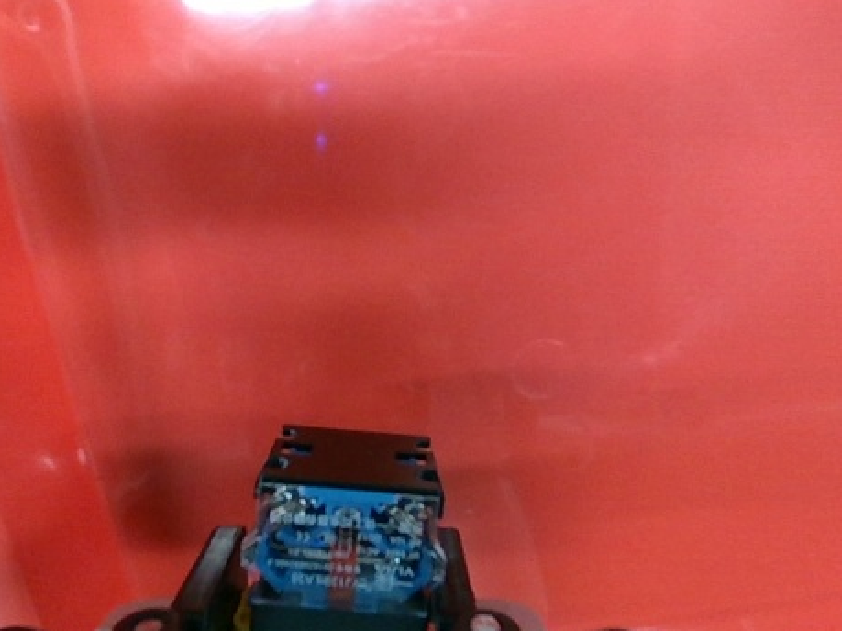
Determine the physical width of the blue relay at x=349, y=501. Around 3.2 cm, I'd say.
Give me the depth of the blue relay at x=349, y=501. It's roughly 12.6 cm from the lens.
